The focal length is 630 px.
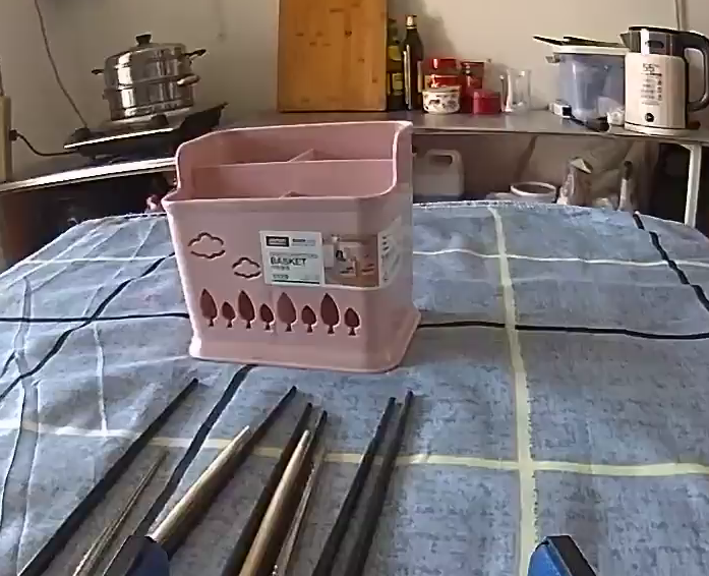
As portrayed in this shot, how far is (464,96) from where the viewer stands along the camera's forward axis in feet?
5.234

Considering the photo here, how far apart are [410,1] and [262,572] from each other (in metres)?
1.680

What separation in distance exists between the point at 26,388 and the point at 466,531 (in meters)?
0.304

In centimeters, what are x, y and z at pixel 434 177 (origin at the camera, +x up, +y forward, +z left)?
(29.8, 165.3, -21.3)

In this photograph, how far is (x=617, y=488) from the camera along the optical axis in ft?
0.852

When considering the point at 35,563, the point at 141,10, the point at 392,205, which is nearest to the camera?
the point at 35,563

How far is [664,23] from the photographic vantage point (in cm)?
150.0

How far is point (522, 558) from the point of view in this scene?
0.742 ft

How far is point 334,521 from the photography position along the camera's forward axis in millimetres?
258

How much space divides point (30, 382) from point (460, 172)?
140.6 centimetres

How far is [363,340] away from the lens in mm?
380

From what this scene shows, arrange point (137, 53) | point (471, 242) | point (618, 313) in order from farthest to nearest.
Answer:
1. point (137, 53)
2. point (471, 242)
3. point (618, 313)

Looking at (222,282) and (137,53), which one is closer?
(222,282)

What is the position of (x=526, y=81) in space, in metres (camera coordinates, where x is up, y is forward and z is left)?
(0.568, 1.591, -0.458)

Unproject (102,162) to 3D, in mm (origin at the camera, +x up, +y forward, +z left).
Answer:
(325, 1435, 612)

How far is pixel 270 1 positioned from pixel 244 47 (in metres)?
0.157

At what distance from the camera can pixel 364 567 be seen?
0.231 meters

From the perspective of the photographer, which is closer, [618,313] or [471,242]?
[618,313]

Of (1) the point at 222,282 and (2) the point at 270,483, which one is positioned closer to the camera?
(2) the point at 270,483

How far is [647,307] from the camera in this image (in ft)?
1.439

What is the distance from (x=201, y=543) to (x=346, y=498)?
69mm

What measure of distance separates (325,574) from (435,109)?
1485mm

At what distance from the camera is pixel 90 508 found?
0.269 m
